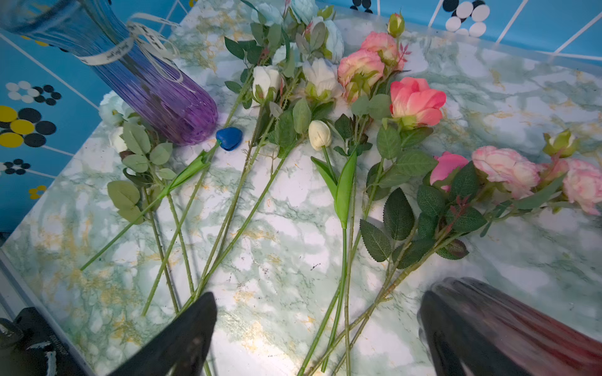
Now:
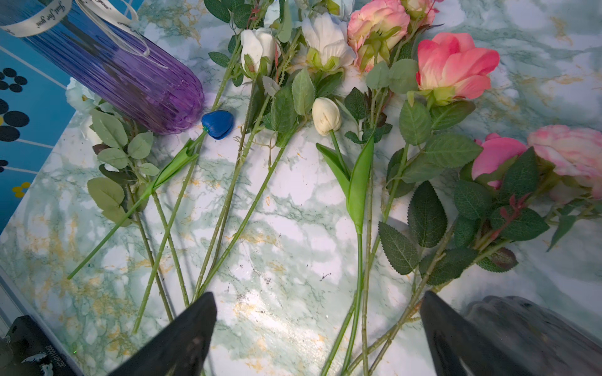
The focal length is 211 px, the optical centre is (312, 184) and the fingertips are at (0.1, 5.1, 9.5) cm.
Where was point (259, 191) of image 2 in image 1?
[261, 194]
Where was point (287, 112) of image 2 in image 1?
[288, 130]
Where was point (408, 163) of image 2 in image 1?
[383, 172]
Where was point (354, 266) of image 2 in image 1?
[340, 257]
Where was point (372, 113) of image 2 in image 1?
[356, 133]
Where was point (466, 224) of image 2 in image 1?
[427, 220]
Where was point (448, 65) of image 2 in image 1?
[411, 100]
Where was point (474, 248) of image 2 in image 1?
[433, 239]
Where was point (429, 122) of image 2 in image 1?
[399, 141]
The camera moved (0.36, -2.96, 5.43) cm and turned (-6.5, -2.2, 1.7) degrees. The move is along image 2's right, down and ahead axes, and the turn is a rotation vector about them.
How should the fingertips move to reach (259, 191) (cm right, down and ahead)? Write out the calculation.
Same point in image 1: (261, 194)
Lens distortion: small
With the camera's turn undone = (261, 194) rotated by (6.5, 2.2, -1.7) degrees = (269, 171)
Disparity in y = 171 − 191 = -20 px
Pixels from centre = 171 − 184 = -13 px
Depth = (focal length × move down − pixels from centre × move ahead) / disparity = (211 × (-2.96) − (-13) × 5.43) / (-20) = (-624.56 − (-70.59)) / (-20) = -553.97 / (-20) = 27.7 cm
Right of the camera = (x − centre x) × depth / focal length = (259 − 312) × 27.7 / 211 = -7.0 cm
Down from the camera = (y − centre y) × depth / focal length = (191 − 184) × 27.7 / 211 = 0.9 cm
Offset = (right, down, depth) − fingertips = (-7.0, 0.9, 27.7) − (0.1, 5.1, 9.5) = (-7.1, -4.2, 18.2) cm
Between the fingers? no
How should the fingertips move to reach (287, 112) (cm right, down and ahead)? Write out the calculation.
Same point in image 1: (288, 130)
Lens distortion: small
With the camera's turn undone = (288, 130) rotated by (6.5, 2.2, -1.7) degrees = (293, 105)
Disparity in y = 105 − 112 = -7 px, too small to triangulate
Estimated depth ≈ 27.5 cm
Right of the camera ≈ -3.2 cm
Down from the camera ≈ -8.7 cm
Offset = (right, down, depth) − fingertips = (-3.2, -8.7, 27.5) − (0.1, 5.1, 9.5) = (-3.3, -13.8, 18.0) cm
Between the fingers? no
